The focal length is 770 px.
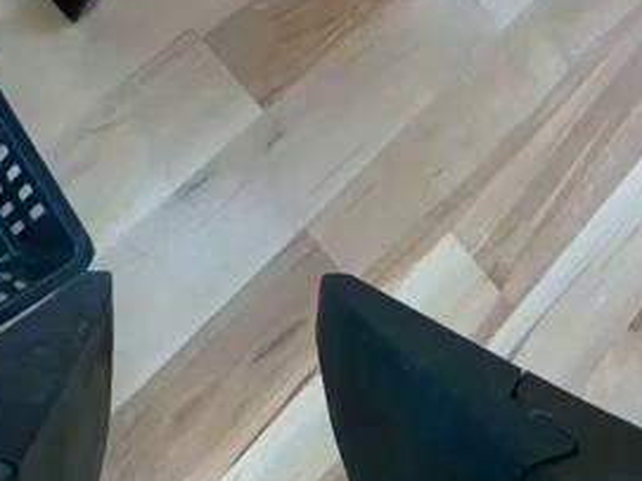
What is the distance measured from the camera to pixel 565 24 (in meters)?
0.38

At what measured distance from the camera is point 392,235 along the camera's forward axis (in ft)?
1.06

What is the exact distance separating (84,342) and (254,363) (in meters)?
0.21

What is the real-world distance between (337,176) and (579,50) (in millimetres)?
144

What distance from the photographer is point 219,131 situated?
0.29 m

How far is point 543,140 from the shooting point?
0.36 m

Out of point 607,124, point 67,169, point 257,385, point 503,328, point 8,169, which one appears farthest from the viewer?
point 607,124

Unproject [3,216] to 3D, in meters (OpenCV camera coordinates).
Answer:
(-0.107, -0.007, 0.245)

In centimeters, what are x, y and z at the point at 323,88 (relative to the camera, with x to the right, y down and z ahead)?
(0.0, -6.2, 31.7)

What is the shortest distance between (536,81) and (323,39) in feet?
0.35

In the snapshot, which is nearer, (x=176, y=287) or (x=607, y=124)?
(x=176, y=287)

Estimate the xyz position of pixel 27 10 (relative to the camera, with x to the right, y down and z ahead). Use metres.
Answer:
(-0.108, -0.085, 0.263)

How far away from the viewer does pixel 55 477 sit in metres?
0.07

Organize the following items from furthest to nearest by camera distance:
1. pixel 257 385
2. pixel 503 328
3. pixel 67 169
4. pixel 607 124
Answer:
pixel 607 124
pixel 503 328
pixel 257 385
pixel 67 169

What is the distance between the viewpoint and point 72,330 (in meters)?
0.08

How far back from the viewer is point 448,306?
331mm

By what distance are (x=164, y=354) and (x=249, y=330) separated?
0.111 ft

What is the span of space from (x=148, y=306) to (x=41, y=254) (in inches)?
2.13

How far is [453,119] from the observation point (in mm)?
344

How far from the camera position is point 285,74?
30.9 centimetres

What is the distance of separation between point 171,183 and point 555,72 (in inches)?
7.55

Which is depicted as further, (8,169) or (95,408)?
(8,169)
